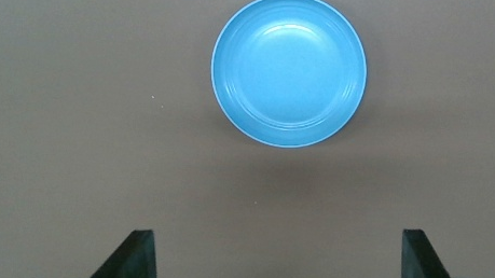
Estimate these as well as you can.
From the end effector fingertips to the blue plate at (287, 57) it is 39cm.
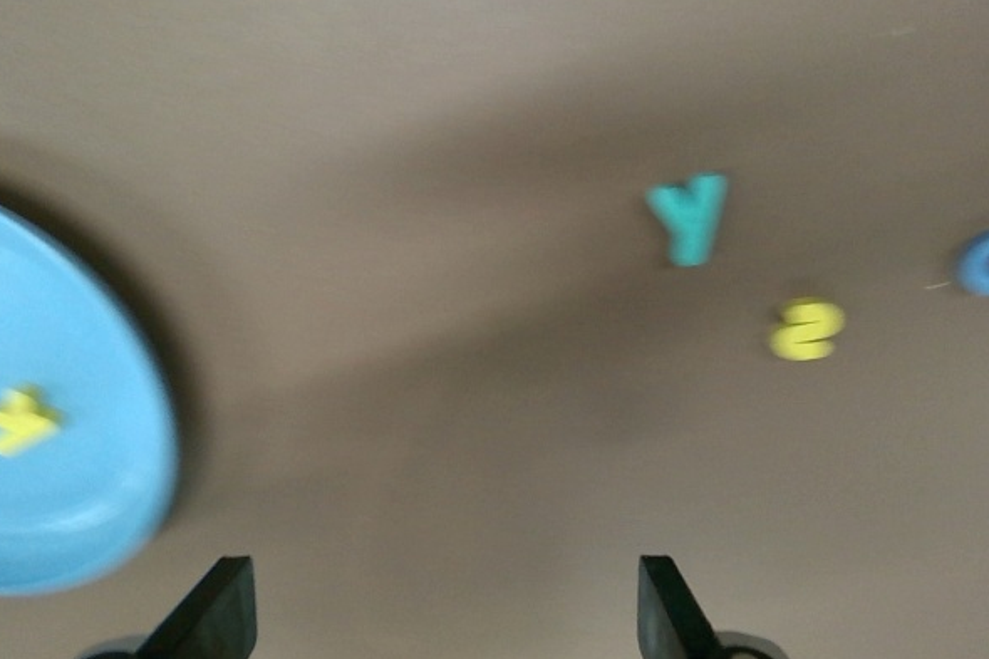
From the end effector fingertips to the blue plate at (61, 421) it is 21cm.
